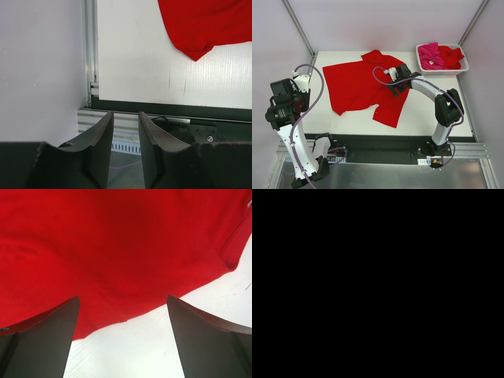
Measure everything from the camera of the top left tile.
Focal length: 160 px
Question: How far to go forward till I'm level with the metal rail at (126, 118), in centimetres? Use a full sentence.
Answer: The approach-axis offset between the TCP and the metal rail at (126, 118) is 16.7 centimetres.

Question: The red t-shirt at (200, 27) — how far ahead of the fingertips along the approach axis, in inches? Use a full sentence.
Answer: Counting only the direction the gripper points, the red t-shirt at (200, 27) is ahead of the jaw tips by 11.1 inches.

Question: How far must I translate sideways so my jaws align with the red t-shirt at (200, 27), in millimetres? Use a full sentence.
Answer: The left-right offset of the red t-shirt at (200, 27) with respect to the end effector is 180 millimetres right.

